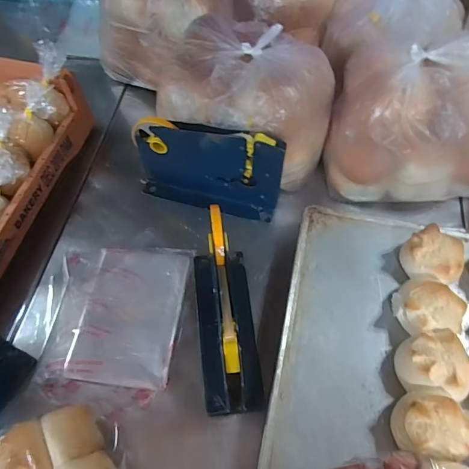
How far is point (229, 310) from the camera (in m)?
0.449
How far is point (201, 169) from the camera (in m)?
0.581
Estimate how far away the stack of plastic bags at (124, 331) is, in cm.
54.4
